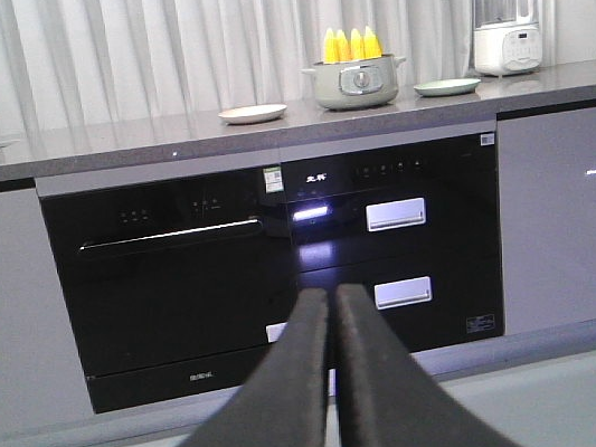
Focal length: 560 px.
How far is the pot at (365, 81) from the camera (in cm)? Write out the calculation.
True size: about 23.0 cm
Opposite edges: (314, 88), (396, 78)
Size in the image = sqrt((396 - 314)^2 + (88 - 78)^2) = 83 px
Depth = focal length * true size / size in the image = 560 * 23.0 / 83 = 155.2 cm
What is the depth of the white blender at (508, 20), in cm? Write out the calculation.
True size: about 21.7 cm
Opposite edges: (474, 20), (537, 20)
Size in the image = 537 - 474 = 63 px
Depth = focal length * true size / size in the image = 560 * 21.7 / 63 = 192.9 cm
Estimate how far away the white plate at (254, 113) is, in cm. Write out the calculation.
True size: about 16.6 cm
Opposite edges: (223, 118), (284, 109)
Size in the image = sqrt((284 - 223)^2 + (118 - 109)^2) = 62 px
Depth = focal length * true size / size in the image = 560 * 16.6 / 62 = 149.9 cm
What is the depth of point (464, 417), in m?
0.07
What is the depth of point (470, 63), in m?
2.05
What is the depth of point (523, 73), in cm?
193.2
